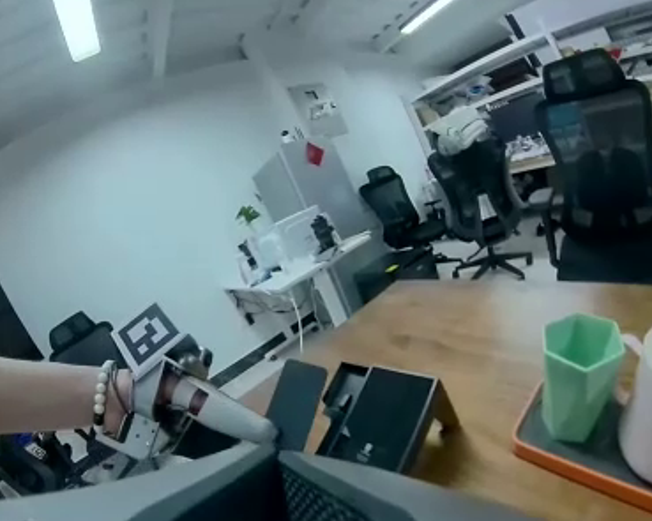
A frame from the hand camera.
Tell me: the handset at pixel column 294, row 396 or point column 211, row 151, which is nearer the camera? Answer: handset at pixel column 294, row 396
Judging by depth only, is point column 152, row 232 nearer to the viewer than point column 290, row 99? Answer: Yes.
What distance separates point column 274, row 336 from the camera in feet? Just the number. Answer: 7.0
Does point column 435, row 401 lie beyond 2 feet of the camera? Answer: No.
Looking at this photo, what's the depth of point column 486, row 228 in feet? Just the number. Answer: 5.4
